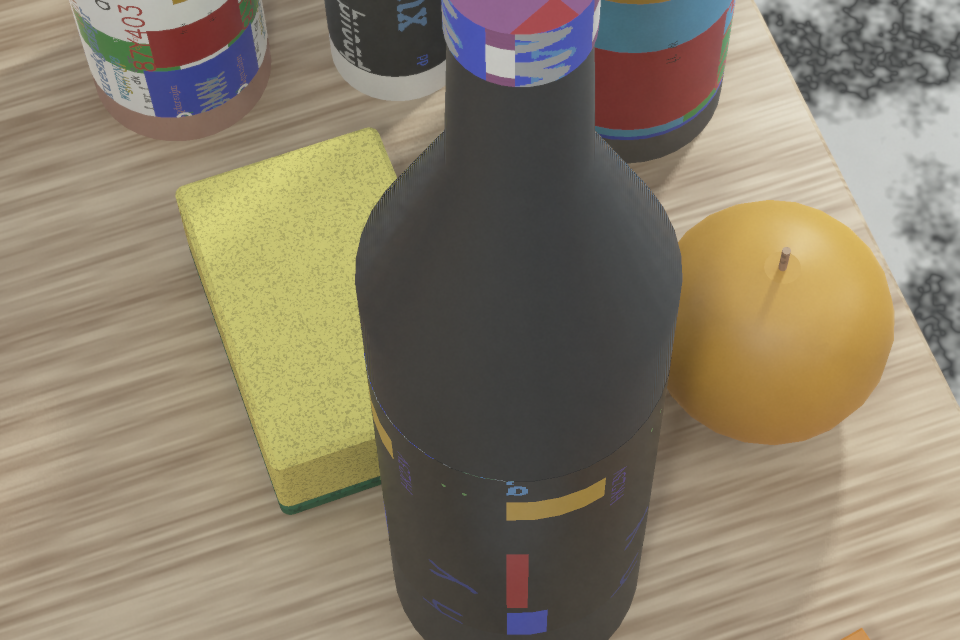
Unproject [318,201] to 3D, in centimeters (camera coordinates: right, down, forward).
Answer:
(-5.1, -3.7, 67.8)

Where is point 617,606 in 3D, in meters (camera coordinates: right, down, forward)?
(0.040, 0.084, 0.630)

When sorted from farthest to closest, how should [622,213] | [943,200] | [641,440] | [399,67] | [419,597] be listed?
[943,200] > [399,67] > [419,597] > [641,440] > [622,213]

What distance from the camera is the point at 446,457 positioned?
50.9 centimetres

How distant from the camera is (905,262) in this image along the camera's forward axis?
1487 millimetres

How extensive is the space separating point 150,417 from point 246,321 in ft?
0.175

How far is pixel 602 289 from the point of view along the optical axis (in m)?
0.464

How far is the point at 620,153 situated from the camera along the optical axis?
722 mm

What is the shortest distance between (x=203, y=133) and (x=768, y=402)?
224mm

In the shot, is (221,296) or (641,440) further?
(221,296)

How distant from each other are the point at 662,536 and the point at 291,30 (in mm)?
228

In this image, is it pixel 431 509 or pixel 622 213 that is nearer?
pixel 622 213

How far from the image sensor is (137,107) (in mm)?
719

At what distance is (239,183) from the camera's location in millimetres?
681

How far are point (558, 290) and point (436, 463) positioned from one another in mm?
76

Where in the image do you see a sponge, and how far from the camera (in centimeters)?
[295,306], 66.1 centimeters

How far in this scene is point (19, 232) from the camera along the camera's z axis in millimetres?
718

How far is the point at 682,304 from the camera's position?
637 mm
